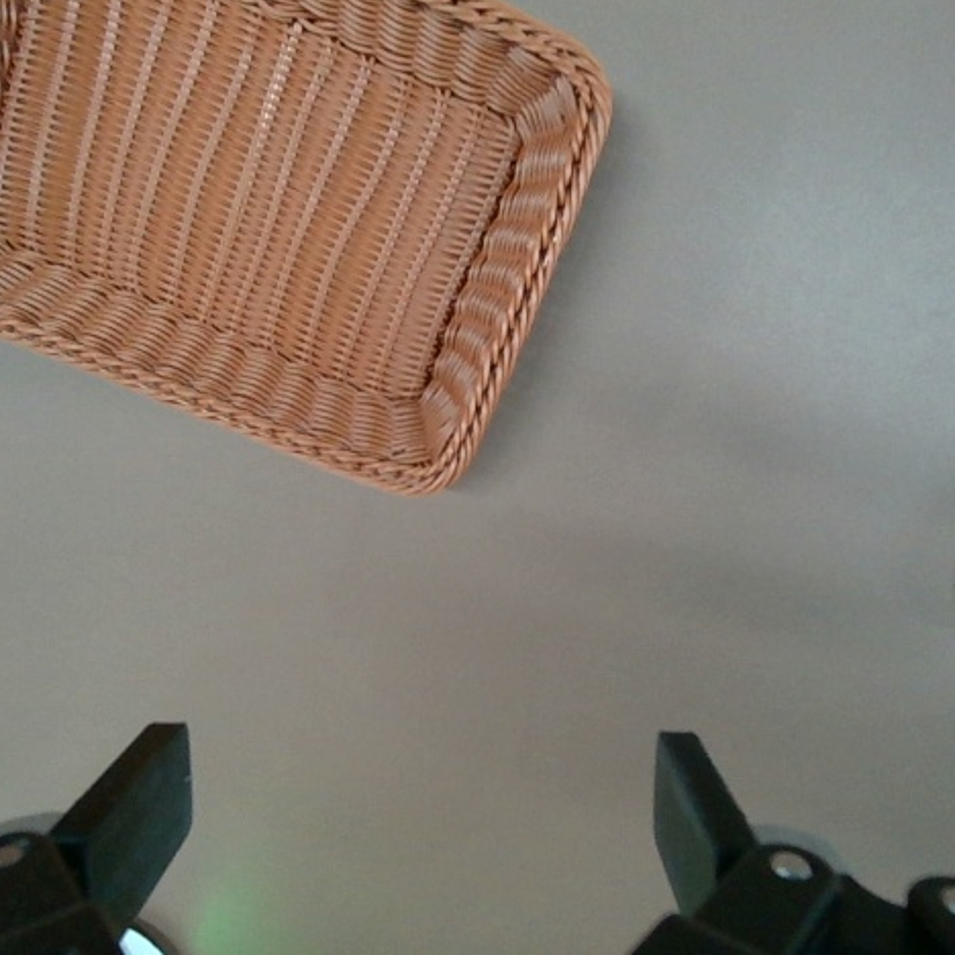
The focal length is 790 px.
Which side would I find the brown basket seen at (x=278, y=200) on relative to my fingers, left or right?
Left.
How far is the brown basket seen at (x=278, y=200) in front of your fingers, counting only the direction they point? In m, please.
Approximately 0.301 m.
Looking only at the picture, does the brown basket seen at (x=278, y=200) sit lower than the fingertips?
No.
